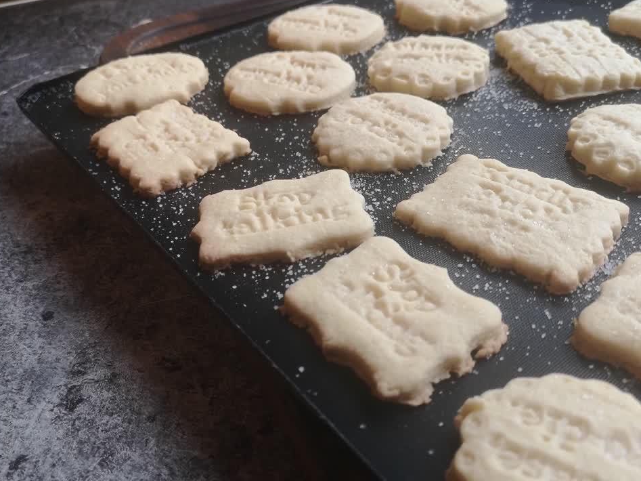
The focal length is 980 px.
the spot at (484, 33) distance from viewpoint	0.396 meters
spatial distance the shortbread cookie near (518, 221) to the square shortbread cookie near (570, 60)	0.099 meters
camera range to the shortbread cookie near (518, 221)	0.282 meters
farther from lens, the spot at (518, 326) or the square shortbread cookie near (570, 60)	the square shortbread cookie near (570, 60)
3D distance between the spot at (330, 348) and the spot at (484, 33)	0.193 meters
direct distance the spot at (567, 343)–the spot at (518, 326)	0.014 meters
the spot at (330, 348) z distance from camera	0.250 meters
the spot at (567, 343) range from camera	0.255 meters
